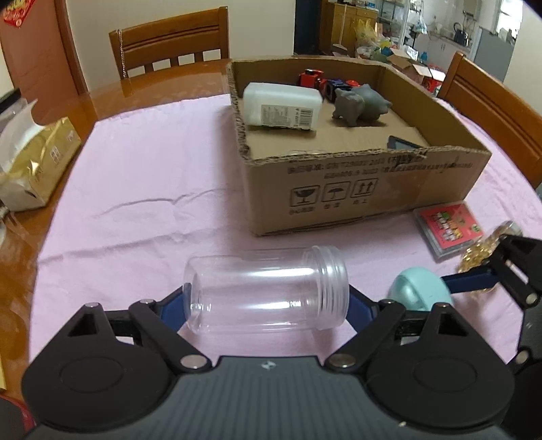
Distance (the red card case near x=449, y=228, the grey toy animal near x=359, y=104) (cm) ... 17.3
straight-line distance the spot at pixel x=159, y=233 to the white bottle near x=282, y=106 (cm) ... 17.2
the spot at pixel x=54, y=202 depth (from camera) (cm) ... 22.8
the cardboard box near x=338, y=159 observed depth (cm) ... 14.9
depth margin the grey toy animal near x=359, y=104 over the red card case near x=449, y=228 (cm) ... 6.0
